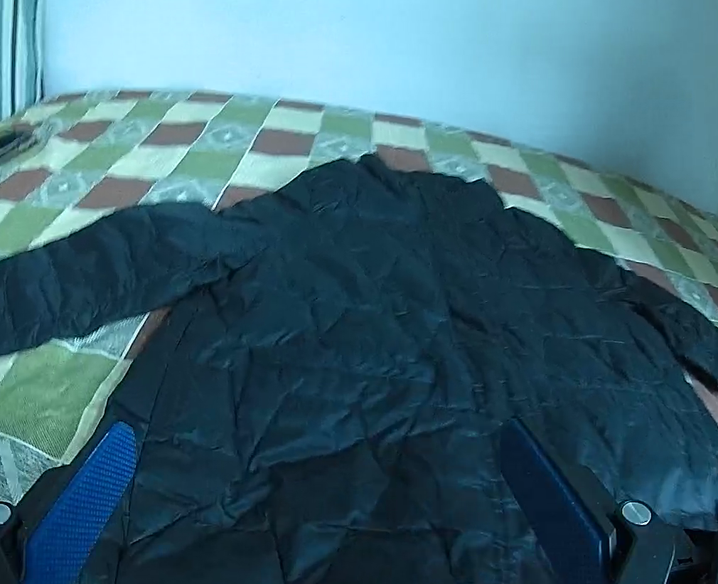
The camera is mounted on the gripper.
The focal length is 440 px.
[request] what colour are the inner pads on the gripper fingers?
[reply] Blue
[request] Kindly provide the distance between point (119, 311) and the bed at (205, 137).
[reply] Around 17 inches.
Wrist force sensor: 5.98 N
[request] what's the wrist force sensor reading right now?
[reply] The wrist force sensor reads 5.98 N.
[request] How far is the bed at (205, 137) from me, looking through this camera?
[reply] Around 27 inches.
[request] Not the pixel distance, the real one: how far is point (226, 284) from the black quilted jacket at (389, 380)?
[reply] Around 7 inches.
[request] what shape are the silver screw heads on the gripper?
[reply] They are round.
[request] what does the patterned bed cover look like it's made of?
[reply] Woven fabric
